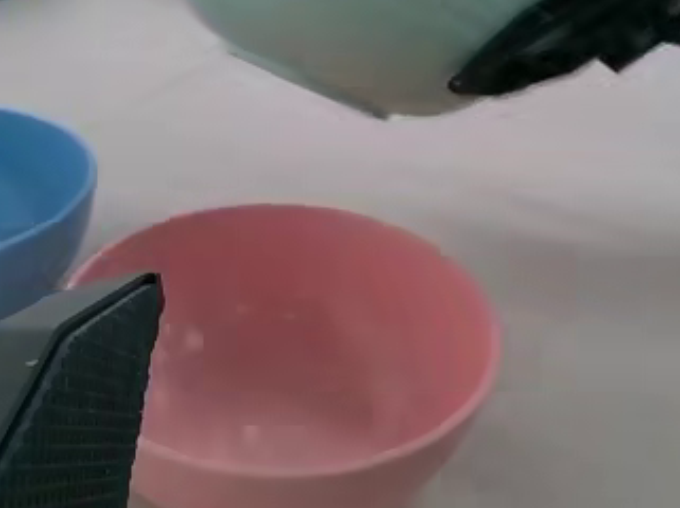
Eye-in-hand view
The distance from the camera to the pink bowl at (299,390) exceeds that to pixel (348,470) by 92 mm.
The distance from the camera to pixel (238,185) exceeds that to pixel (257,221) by 127 mm.
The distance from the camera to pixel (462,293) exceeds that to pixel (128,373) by 182 mm.
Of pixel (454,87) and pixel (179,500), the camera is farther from pixel (454,87).
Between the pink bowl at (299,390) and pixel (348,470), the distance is 93 mm.
